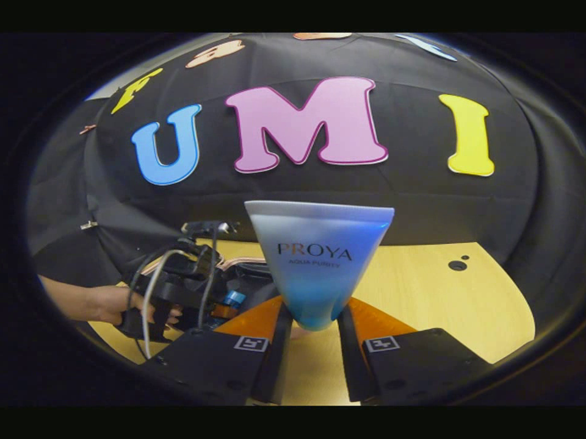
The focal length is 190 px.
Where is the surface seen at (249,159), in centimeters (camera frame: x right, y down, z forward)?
(-11.9, -18.3, 45.9)

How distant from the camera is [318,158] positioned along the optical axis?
0.417 m

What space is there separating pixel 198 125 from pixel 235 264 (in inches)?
18.72

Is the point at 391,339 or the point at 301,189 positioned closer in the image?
the point at 391,339

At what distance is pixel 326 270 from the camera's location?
0.075 metres

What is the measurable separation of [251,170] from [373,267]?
0.434 metres

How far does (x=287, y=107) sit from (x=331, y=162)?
19.4 centimetres

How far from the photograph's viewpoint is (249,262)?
0.459 metres

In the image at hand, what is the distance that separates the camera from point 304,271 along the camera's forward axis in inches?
3.04

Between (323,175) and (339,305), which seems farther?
(323,175)

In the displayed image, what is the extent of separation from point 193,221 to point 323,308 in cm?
66.5

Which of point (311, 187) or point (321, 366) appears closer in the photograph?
point (321, 366)

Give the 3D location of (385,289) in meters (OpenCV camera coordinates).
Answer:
(0.202, 0.173, 0.342)

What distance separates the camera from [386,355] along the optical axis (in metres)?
0.046

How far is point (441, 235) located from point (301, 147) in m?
0.503

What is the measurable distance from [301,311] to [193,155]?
0.577 meters

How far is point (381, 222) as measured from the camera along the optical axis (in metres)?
0.063

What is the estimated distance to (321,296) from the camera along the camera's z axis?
0.085 meters

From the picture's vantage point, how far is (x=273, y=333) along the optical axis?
7.9 centimetres

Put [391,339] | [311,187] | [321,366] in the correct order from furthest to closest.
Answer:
[311,187]
[321,366]
[391,339]

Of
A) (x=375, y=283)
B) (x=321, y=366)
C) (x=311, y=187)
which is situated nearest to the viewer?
(x=321, y=366)

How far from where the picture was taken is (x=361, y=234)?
65mm

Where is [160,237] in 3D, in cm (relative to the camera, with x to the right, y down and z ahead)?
(-58.1, 6.9, 62.7)
